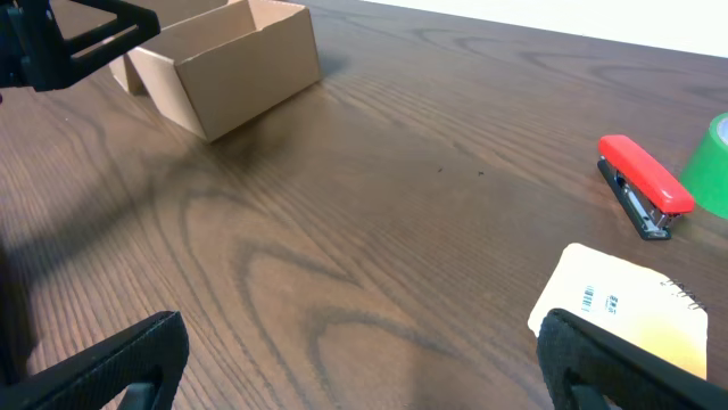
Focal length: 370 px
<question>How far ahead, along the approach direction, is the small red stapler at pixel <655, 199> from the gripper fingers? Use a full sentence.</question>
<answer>Along the gripper's pointing direction, the small red stapler at pixel <655, 199> lies ahead of the fingertips by 16.7 centimetres.</answer>
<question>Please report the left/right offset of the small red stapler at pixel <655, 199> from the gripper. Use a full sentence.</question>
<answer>To line the gripper up with the small red stapler at pixel <655, 199>, it needs to move 20.9 centimetres to the right.</answer>
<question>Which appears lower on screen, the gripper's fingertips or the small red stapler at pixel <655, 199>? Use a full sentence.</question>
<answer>The gripper's fingertips are lower in the photo.</answer>
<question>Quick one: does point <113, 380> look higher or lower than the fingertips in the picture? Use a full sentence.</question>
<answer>Point <113, 380> is lower in the picture.</answer>
